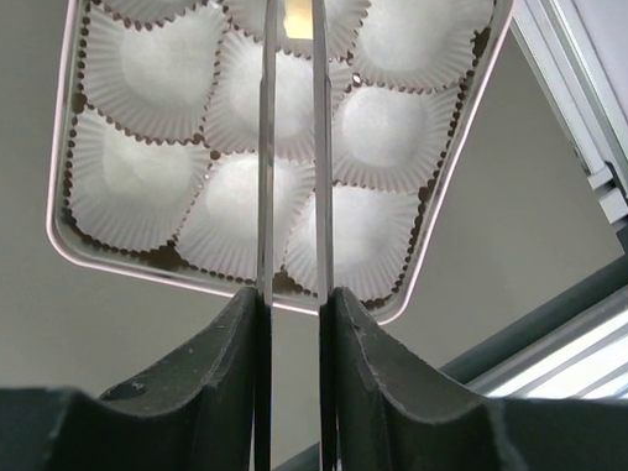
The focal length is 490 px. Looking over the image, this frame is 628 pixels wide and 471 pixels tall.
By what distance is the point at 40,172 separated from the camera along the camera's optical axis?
270 mm

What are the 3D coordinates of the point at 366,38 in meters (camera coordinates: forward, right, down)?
(0.237, 0.026, -0.097)

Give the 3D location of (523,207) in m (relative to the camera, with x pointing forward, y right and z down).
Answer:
(0.301, 0.130, -0.018)

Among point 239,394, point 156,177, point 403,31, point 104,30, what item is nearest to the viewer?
point 239,394

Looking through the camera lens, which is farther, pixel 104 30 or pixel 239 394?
pixel 104 30

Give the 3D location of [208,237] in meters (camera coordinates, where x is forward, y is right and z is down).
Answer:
(0.258, -0.056, 0.001)

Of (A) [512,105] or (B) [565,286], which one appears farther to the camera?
(B) [565,286]

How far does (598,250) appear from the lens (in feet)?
1.03

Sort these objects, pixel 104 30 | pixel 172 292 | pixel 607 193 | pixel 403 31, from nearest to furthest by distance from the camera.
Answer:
pixel 104 30, pixel 403 31, pixel 172 292, pixel 607 193

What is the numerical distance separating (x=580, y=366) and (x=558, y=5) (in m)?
0.24

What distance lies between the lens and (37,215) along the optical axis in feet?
0.91

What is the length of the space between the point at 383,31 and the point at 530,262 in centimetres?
17.6

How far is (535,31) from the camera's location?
0.912ft

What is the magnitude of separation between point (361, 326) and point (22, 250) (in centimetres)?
25.5

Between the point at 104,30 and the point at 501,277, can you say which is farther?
the point at 501,277

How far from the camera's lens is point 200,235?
257 millimetres

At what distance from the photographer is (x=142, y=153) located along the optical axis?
262 mm

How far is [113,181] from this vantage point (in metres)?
0.27

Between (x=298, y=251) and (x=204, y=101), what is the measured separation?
9.3cm

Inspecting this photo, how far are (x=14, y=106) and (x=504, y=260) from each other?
0.993 ft

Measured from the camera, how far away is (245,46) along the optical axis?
0.23 metres

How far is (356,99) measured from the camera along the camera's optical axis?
24.8cm

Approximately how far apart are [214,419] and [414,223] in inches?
8.02
